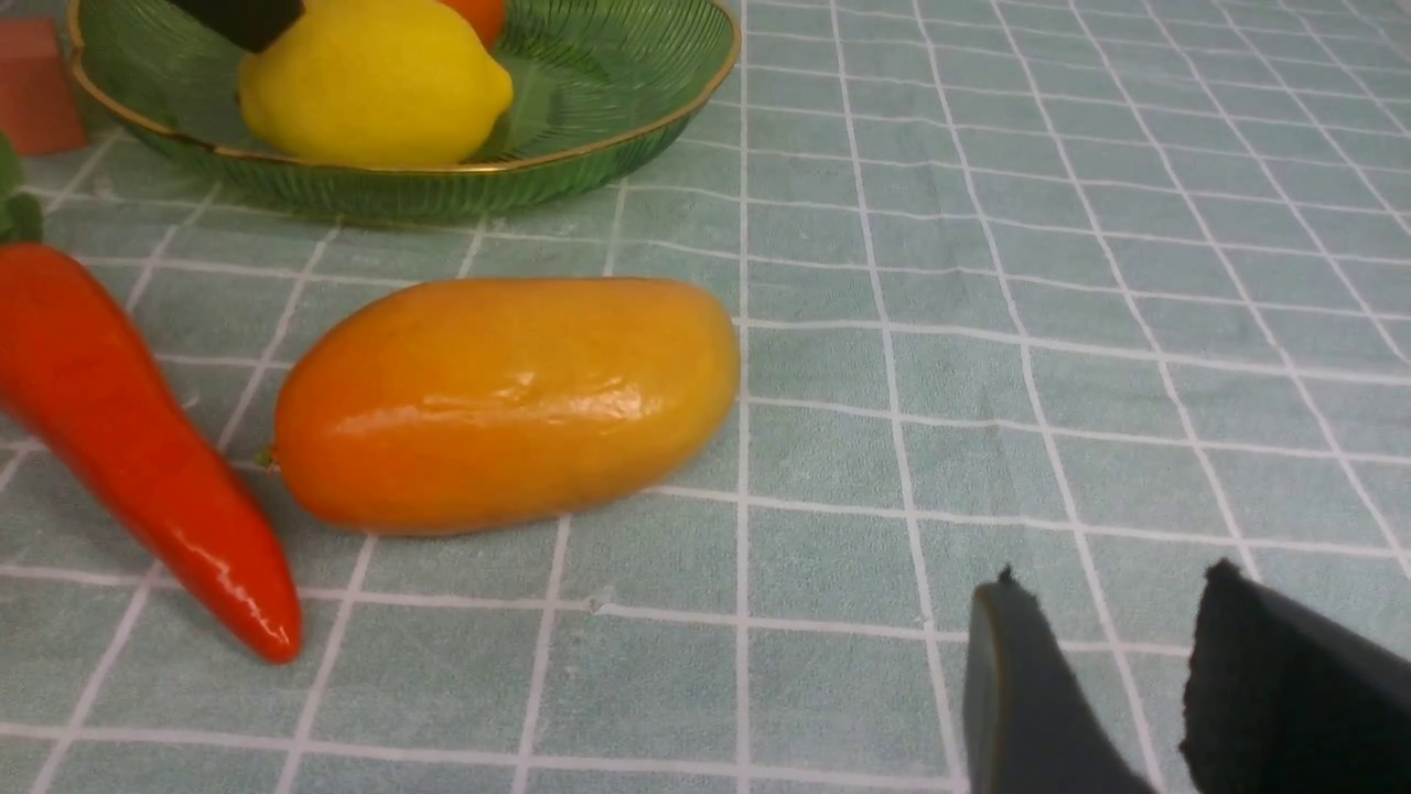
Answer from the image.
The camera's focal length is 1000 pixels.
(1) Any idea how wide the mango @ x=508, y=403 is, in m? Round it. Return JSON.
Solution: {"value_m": 0.06}
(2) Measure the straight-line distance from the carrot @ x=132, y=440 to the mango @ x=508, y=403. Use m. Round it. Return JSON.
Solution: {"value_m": 0.09}
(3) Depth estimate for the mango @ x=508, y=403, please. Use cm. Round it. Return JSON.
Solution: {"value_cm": 23}
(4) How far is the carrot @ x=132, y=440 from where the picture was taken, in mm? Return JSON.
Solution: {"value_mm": 239}
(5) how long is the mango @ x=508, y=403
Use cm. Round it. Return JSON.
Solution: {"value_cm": 11}
